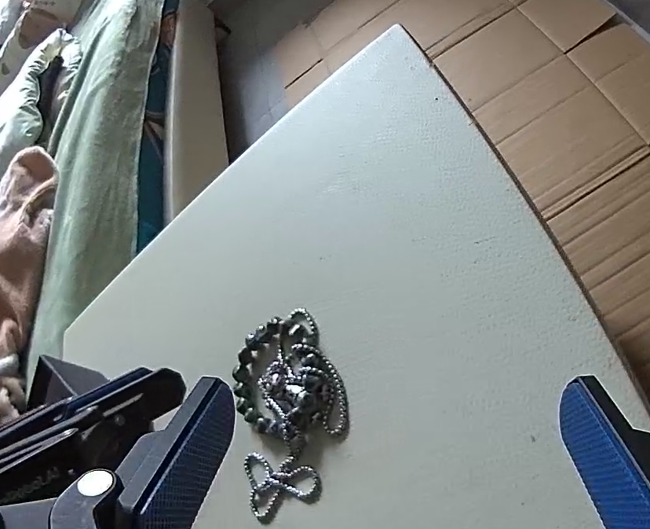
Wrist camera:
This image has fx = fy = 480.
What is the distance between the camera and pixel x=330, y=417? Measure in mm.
About 221 mm
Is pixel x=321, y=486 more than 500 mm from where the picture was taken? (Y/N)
N
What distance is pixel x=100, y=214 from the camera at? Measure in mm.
About 620 mm
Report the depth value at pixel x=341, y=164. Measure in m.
About 0.272 m
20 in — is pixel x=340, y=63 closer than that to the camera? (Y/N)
N
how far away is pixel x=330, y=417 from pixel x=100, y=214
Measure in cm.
About 52.9 cm
